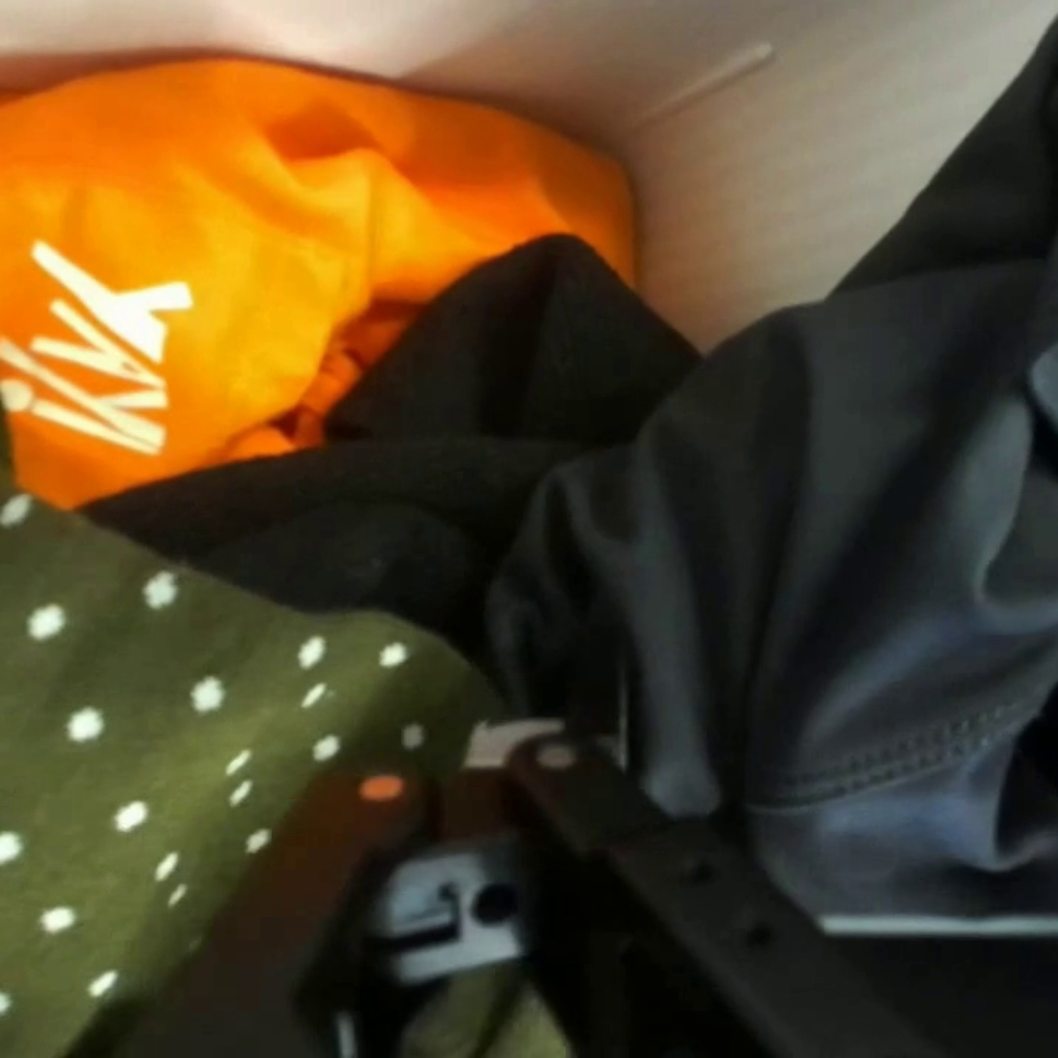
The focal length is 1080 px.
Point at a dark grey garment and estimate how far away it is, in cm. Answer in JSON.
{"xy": [829, 556], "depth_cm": 13.7}
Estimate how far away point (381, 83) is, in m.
0.192
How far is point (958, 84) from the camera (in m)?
0.159
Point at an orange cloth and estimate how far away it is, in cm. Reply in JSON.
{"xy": [182, 229], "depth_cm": 16.2}
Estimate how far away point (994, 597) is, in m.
0.129
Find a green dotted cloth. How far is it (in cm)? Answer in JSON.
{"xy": [19, 722], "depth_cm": 13.1}
